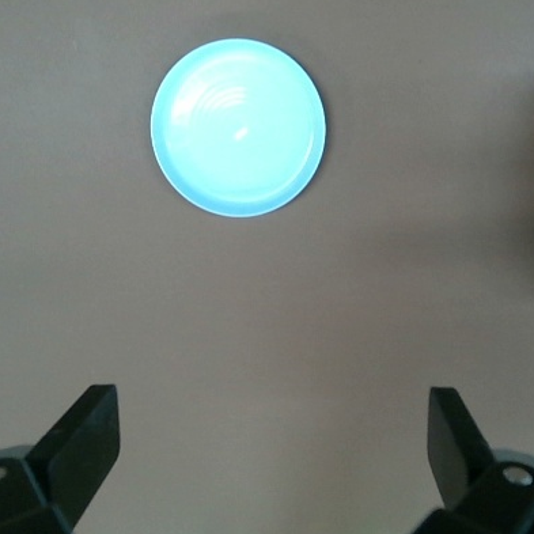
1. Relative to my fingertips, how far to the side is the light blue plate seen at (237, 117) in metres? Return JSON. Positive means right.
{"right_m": -0.064}
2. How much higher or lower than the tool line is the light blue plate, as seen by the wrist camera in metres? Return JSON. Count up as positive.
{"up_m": 0.134}
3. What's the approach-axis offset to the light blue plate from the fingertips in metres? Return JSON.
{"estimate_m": 0.412}
